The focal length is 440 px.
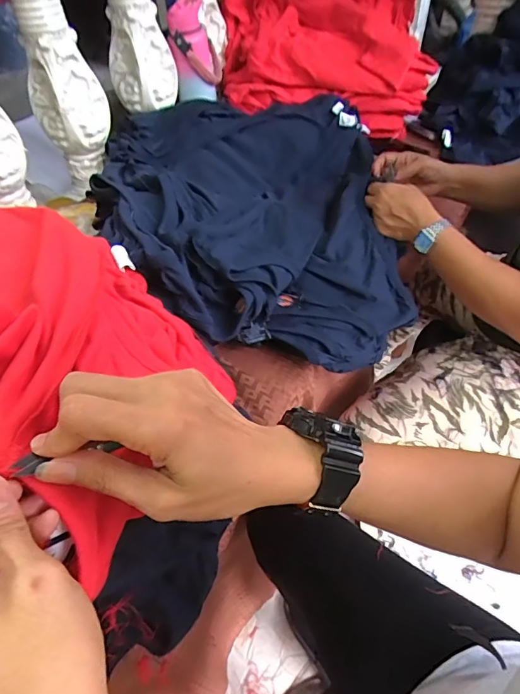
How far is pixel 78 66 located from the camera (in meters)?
0.822

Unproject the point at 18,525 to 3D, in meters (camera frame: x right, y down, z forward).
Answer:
(-0.113, 0.083, 0.206)

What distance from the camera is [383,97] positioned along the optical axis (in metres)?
1.019

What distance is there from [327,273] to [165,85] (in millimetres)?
687

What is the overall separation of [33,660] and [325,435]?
175mm

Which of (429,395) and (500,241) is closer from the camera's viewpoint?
(429,395)

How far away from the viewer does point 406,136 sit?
41.46 inches

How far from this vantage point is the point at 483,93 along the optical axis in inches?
39.48

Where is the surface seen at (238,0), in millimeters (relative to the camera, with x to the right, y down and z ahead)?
(-53, -841, 1072)

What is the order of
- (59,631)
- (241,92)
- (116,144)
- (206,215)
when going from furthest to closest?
(241,92) > (116,144) > (206,215) > (59,631)

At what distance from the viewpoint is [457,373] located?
72.8cm

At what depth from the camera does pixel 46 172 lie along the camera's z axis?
1.084 m

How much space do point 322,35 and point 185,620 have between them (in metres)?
1.215

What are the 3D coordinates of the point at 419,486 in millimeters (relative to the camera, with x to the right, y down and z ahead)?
(107, 93, 296)

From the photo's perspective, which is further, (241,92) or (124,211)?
(241,92)

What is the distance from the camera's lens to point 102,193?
25.78 inches

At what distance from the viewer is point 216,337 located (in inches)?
21.92

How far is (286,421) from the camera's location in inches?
11.53

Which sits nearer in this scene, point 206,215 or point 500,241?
point 206,215

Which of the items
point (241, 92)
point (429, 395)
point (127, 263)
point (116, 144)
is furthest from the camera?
point (241, 92)

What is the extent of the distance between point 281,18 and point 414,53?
333 millimetres

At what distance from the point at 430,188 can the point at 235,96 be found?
531 millimetres

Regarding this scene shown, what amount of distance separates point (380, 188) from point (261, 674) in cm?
97.1
